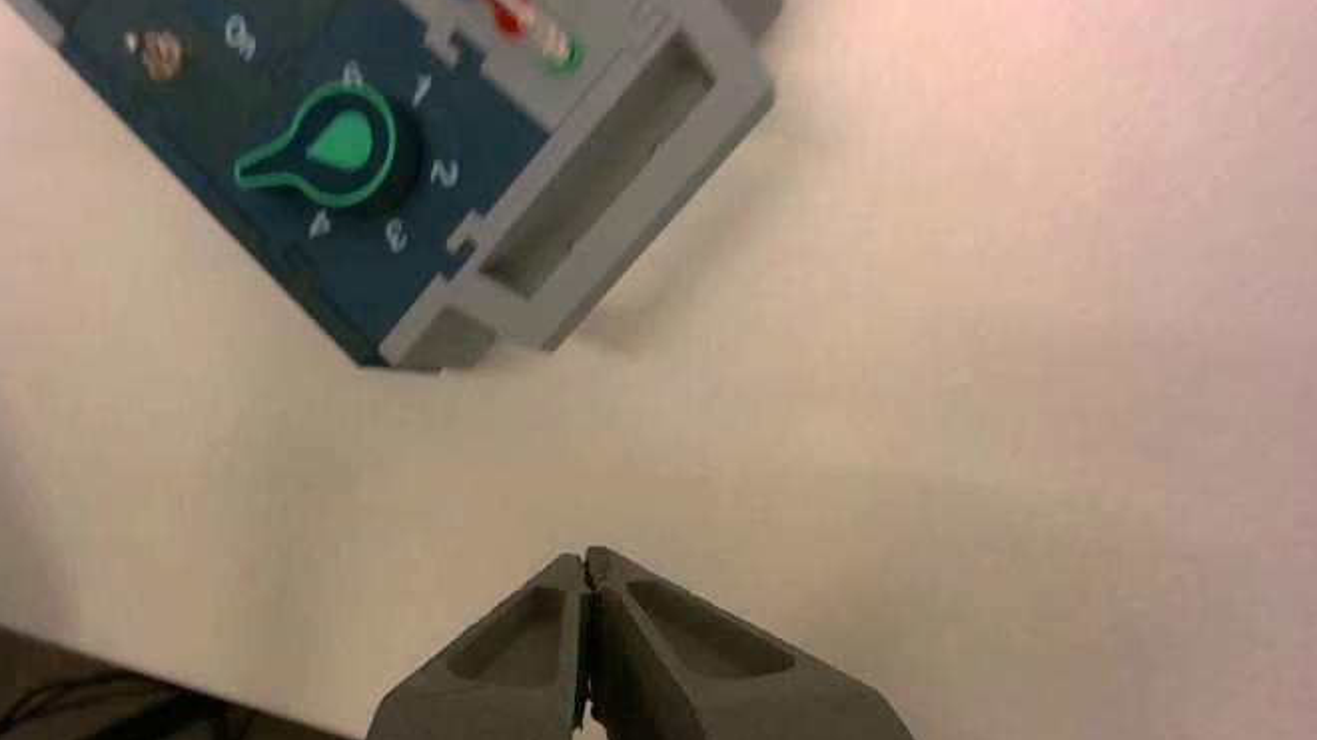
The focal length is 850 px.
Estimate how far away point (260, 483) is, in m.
0.43
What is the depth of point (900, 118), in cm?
33.0
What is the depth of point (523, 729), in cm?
7.8
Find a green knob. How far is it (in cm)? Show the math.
Location: (340, 160)
Endpoints: (317, 205), (344, 84)
Apparent size = sqrt((344 - 317)**2 + (205 - 84)**2) = 124 px
True size ~ 4.2 cm
Depth = focal length * true size / apparent size = 850 * 4.2 / 124 = 28.8 cm
